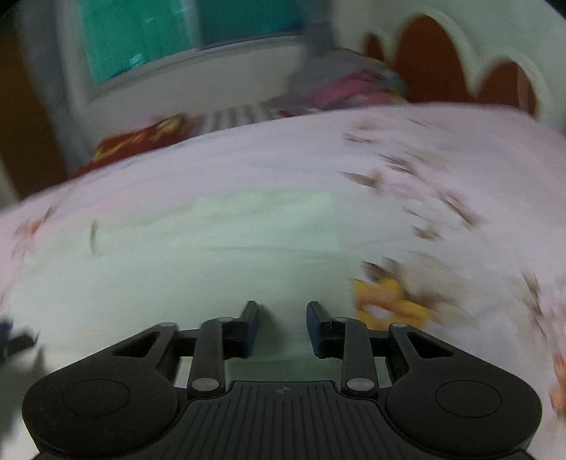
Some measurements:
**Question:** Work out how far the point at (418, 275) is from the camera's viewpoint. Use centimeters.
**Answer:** 17.8 centimeters.

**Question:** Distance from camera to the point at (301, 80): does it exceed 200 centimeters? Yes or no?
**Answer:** No.

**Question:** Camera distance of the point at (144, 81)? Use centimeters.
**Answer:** 132.0 centimeters.

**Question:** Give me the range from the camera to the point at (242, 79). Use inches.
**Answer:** 58.2 inches.

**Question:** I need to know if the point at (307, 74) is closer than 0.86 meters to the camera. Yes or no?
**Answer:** No.

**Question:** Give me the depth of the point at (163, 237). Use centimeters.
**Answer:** 23.9 centimeters.

